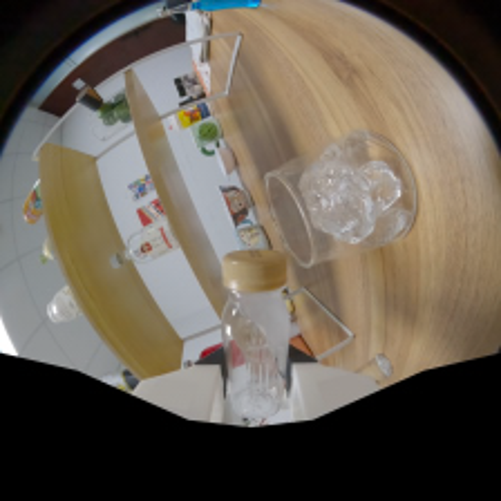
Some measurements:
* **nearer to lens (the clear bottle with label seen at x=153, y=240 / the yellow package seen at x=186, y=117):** clear bottle with label
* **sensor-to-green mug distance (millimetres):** 525
